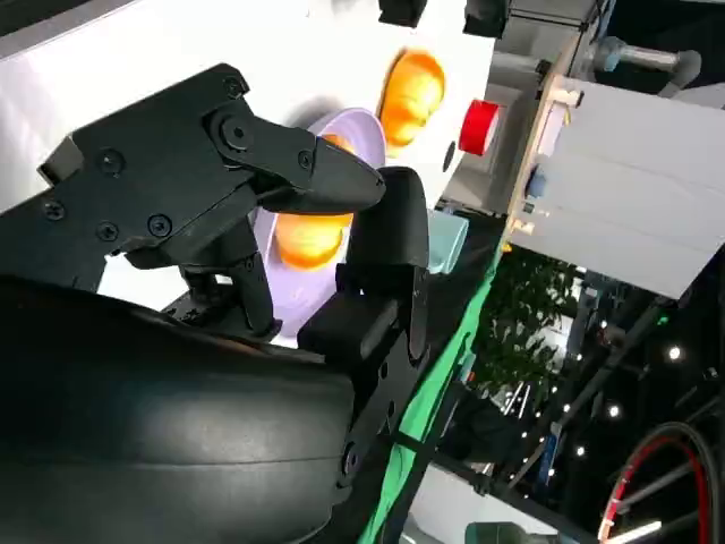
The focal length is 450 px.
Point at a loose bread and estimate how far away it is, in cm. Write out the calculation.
Location: (409, 87)
Edges: (401, 149), (423, 49)
Apparent size = sqrt((423 - 401)^2 + (149 - 49)^2) = 102 px
Physical size ≈ 9.7 cm
Distance from the camera = focal length * physical size / apparent size = 450 * 9.7 / 102 = 42.8 cm
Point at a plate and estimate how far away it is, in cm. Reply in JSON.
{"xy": [351, 127], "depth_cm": 36.1}
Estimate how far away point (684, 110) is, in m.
1.905
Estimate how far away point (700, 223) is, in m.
2.129
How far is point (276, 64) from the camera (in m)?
0.265
